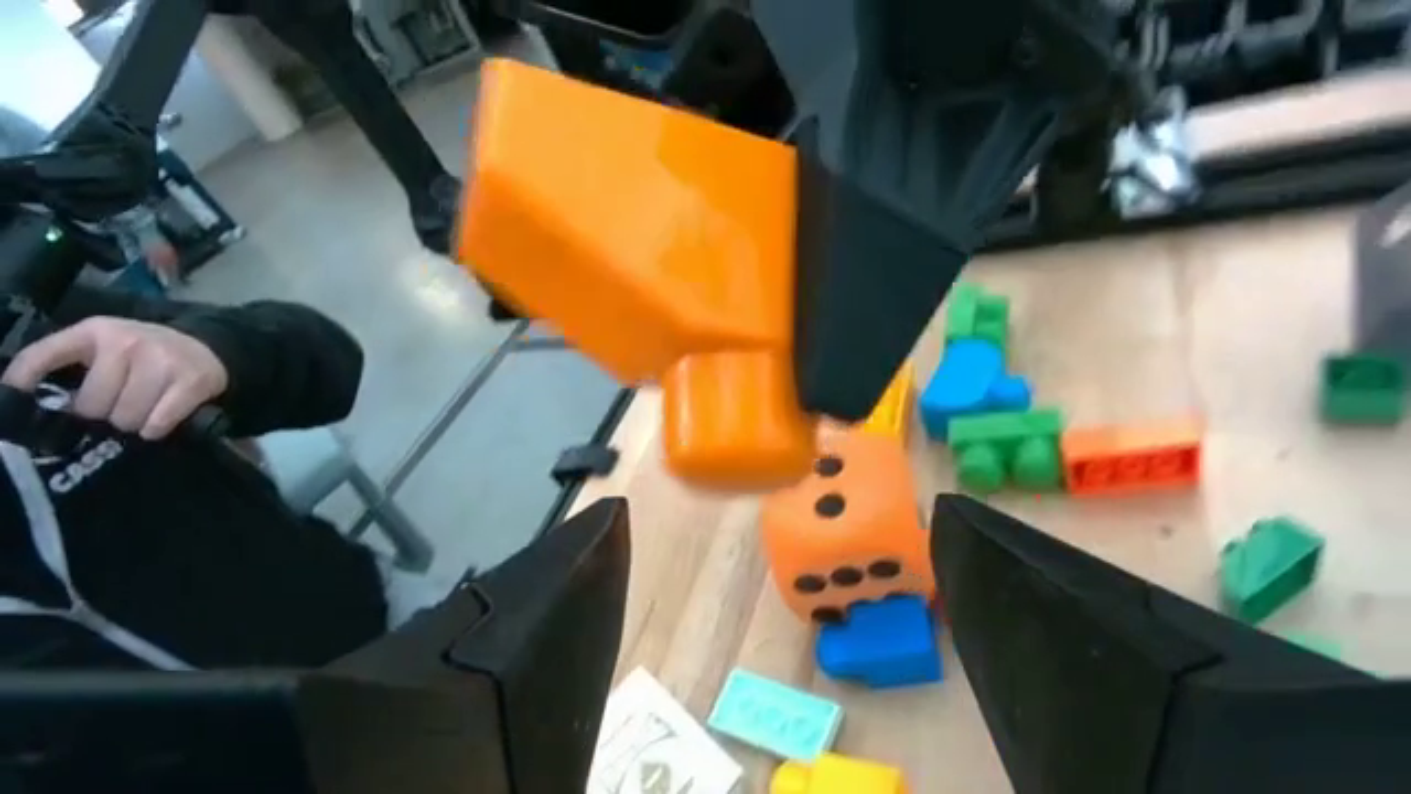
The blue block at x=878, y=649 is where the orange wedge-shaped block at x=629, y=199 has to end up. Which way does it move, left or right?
right
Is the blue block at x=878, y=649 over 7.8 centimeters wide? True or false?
false
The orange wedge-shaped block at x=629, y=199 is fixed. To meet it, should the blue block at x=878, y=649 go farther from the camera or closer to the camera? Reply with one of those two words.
closer
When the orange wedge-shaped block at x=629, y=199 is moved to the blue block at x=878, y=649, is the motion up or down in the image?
down
